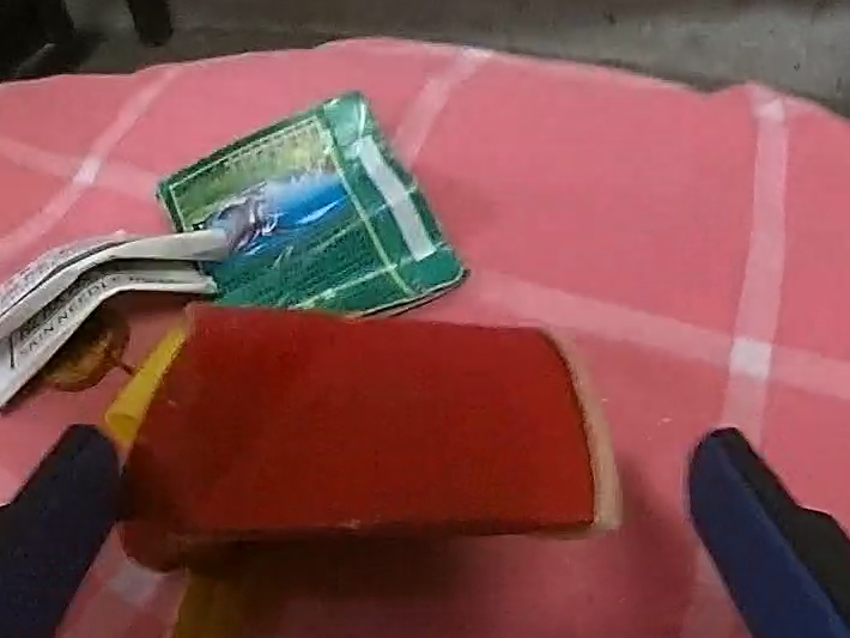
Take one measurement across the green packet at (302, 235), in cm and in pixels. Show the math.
Physical size ≈ 5.8 cm
Opposite edges: (217, 283), (411, 175)
Size in the image = sqrt((411 - 217)^2 + (283 - 175)^2) = 222 px
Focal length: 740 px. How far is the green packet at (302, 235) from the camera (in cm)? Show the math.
Depth = focal length * physical size / size in the image = 740 * 5.8 / 222 = 19.3 cm
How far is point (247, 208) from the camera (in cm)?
20.4
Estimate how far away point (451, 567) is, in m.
0.128
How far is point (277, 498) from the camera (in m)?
0.104
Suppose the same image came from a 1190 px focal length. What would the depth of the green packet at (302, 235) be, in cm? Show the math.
Depth = focal length * physical size / size in the image = 1190 * 5.8 / 222 = 31.1 cm
